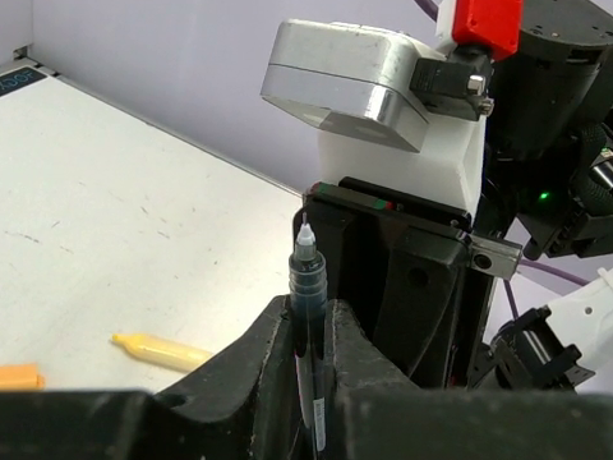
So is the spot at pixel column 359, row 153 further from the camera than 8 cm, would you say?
yes

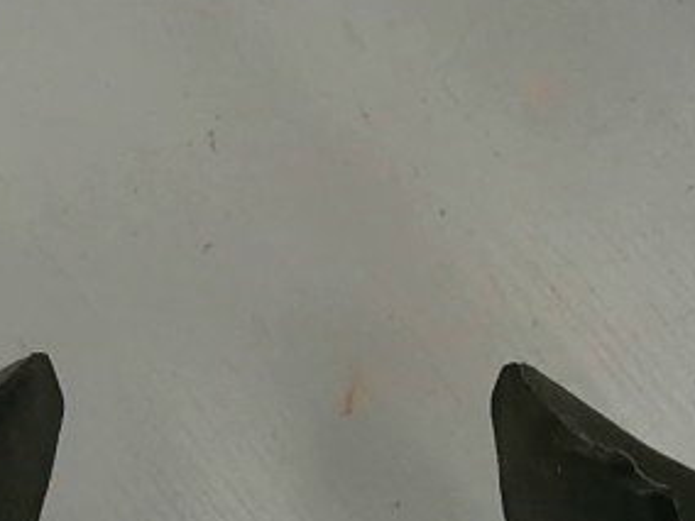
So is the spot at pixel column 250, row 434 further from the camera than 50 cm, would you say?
no

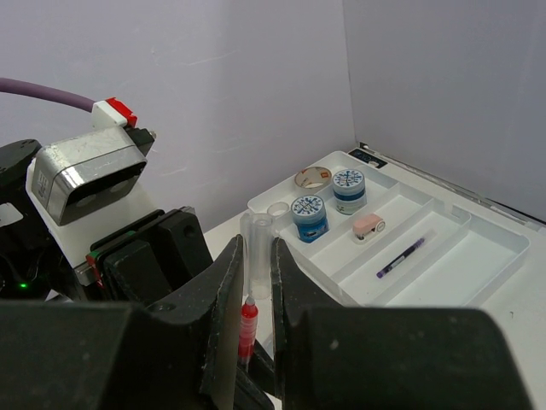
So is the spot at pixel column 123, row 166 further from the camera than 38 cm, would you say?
no

